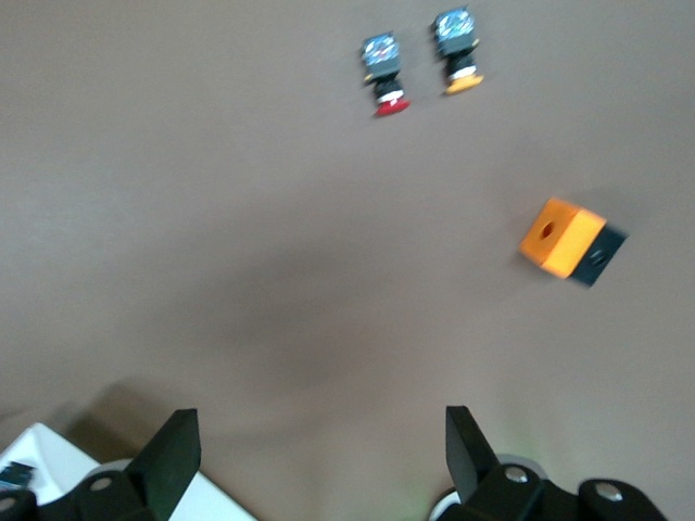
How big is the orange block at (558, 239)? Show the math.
Actual span ≈ 7.6 cm
Edges: (541, 267), (580, 207)
Apparent span = √((580 - 541)² + (267 - 207)²) = 72 px
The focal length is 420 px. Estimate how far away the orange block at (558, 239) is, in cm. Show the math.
Depth = focal length × actual span / apparent span = 420 × 7.6 / 72 = 44.3 cm
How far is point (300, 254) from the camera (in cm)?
54.0
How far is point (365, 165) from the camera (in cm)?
50.4
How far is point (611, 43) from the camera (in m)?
0.460
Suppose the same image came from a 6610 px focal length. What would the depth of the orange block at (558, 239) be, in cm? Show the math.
Depth = focal length × actual span / apparent span = 6610 × 7.6 / 72 = 697.7 cm
